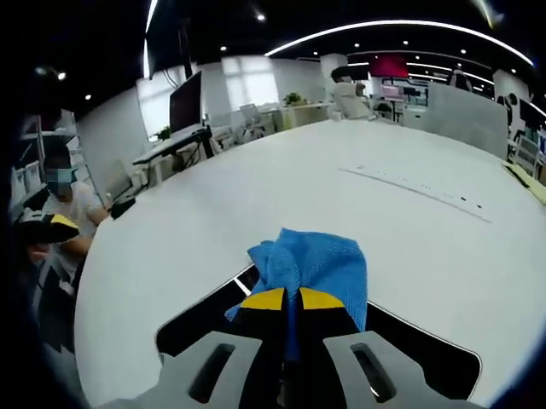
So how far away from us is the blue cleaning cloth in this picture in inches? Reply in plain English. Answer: The camera is separated from the blue cleaning cloth by 4.7 in.
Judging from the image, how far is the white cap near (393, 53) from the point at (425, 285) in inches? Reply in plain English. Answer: I can't answer that: there isn't a white cap in the photo.
